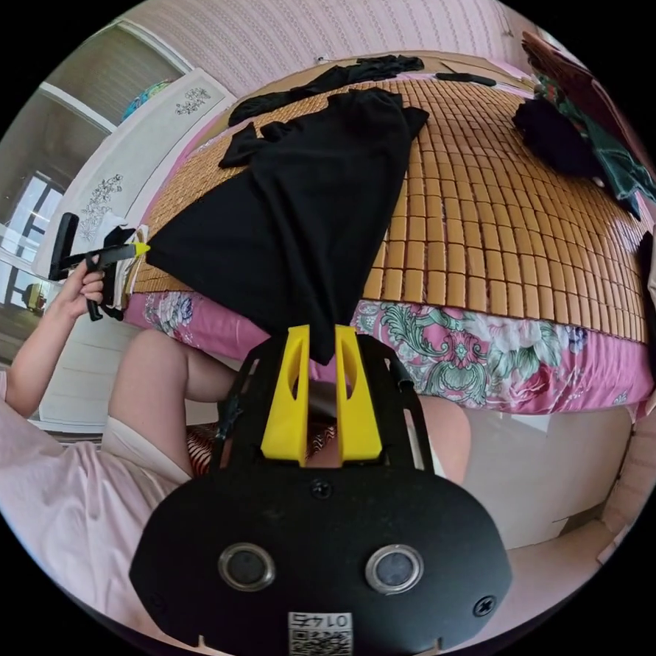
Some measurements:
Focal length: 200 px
### Estimate the real-world distance between pixel (348, 312) and pixel (373, 403). Report lengths in m. Roughly is fine.
about 0.17 m

### Which of pixel (373, 403) or pixel (155, 364) is the shorter distance from the camera?
pixel (373, 403)

### Distance of pixel (453, 348) from the lens? Report lengths in m. Roughly is fine.
about 0.19 m

### Let me check the distance from pixel (477, 280) to pixel (143, 402). Report lengths in m. Roughly is fine.
about 0.56 m

### camera distance: pixel (143, 402) less than pixel (348, 312)?
no

### From the camera's point of view, is pixel (477, 280) more than 0.1 m away?
yes

### Pixel (379, 332) closer than 0.1 m to the lens?
no

